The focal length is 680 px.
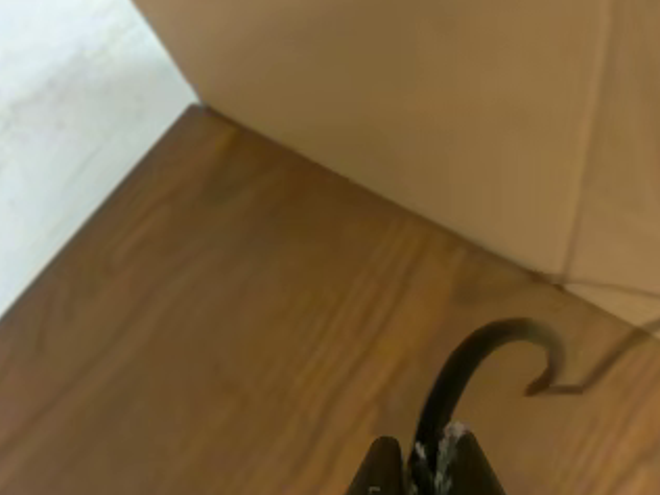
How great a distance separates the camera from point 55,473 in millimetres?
562

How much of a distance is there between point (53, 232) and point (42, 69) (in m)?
0.152

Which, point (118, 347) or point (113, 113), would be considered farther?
point (113, 113)

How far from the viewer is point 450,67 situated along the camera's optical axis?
1.260ft

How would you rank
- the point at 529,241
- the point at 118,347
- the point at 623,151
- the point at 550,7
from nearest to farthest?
1. the point at 550,7
2. the point at 623,151
3. the point at 529,241
4. the point at 118,347

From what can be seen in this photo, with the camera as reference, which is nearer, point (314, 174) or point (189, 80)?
point (314, 174)

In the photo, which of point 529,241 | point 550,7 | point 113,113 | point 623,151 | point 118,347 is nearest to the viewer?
point 550,7

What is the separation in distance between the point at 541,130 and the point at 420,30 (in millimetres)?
88

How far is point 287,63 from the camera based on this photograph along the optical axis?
511mm

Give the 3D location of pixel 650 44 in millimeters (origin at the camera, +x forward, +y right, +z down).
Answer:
(275, 137, -86)

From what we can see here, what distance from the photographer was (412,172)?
0.528m

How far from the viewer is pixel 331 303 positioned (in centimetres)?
57.3

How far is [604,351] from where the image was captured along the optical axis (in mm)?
500

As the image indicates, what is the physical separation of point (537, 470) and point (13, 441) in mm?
421

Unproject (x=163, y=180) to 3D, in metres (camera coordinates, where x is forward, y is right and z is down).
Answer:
(0.673, -0.156, -0.064)

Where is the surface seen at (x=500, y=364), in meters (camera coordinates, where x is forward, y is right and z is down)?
(0.515, 0.133, 0.091)

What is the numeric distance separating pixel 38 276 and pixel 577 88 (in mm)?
518

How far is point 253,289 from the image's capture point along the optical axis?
1.957 feet

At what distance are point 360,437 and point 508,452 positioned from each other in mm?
112

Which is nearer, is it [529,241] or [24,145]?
[529,241]

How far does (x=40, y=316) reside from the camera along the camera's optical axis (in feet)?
2.078

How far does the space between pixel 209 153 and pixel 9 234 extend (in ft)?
0.616

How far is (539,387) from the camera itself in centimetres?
50.0
